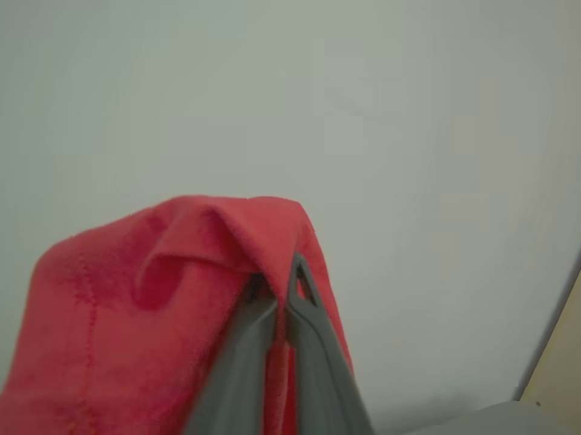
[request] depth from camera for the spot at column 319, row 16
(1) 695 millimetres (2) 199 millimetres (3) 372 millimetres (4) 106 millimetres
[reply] (3) 372 millimetres
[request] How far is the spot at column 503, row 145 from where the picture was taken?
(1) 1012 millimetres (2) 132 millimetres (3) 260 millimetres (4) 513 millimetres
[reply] (4) 513 millimetres
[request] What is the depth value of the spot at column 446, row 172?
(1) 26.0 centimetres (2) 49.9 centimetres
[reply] (2) 49.9 centimetres
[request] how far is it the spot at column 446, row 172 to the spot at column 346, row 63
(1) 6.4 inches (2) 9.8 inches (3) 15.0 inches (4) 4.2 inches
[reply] (2) 9.8 inches
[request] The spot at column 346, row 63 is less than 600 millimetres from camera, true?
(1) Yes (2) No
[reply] (1) Yes
